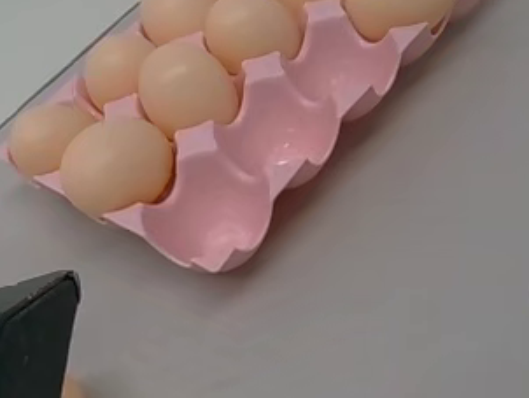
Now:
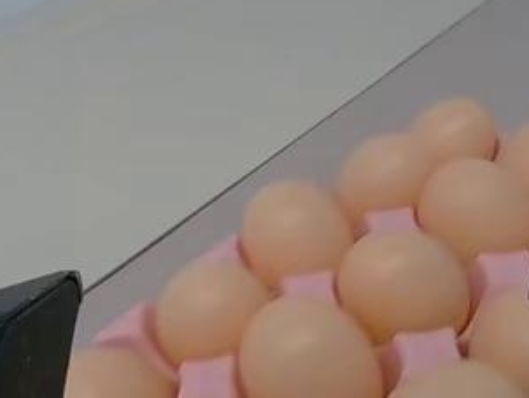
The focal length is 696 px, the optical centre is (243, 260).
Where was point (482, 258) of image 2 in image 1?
[306, 5]
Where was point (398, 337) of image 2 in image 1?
[243, 63]
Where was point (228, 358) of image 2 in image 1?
[133, 95]
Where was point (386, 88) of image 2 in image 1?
out of view
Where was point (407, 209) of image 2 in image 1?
out of view
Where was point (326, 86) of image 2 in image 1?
out of view
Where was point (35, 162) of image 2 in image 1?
out of view
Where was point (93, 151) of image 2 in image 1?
out of view
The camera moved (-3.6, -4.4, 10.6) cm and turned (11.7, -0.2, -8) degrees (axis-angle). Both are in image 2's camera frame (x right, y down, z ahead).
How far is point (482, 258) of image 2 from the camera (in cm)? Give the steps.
Same point in image 1: (306, 5)
Lens distortion: small
With the camera's turn undone = (306, 5) rotated by (-11.7, 0.2, 8) degrees = (329, 167)
Parallax in x = 329 - 482 = -153 px
Pixels from centre = 329 - 243 = 86 px
Depth = (focal length * move right - pixels from centre * move ahead) / parallax = (696 * (-3.6) - 86 * 10.6) / (-153) = (-2505.6 - 911.6) / (-153) = -3417.2 / (-153) = 22.3 cm
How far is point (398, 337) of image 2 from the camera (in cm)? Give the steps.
Same point in image 1: (243, 63)
Lens distortion: small
With the camera's turn undone = (243, 63) rotated by (-11.7, 0.2, 8) degrees = (262, 212)
Parallax in x = 262 - 398 = -136 px
Pixels from centre = 262 - 243 = 19 px
Depth = (focal length * move right - pixels from centre * move ahead) / parallax = (696 * (-3.6) - 19 * 10.6) / (-136) = (-2505.6 - 201.4) / (-136) = -2707 / (-136) = 19.9 cm
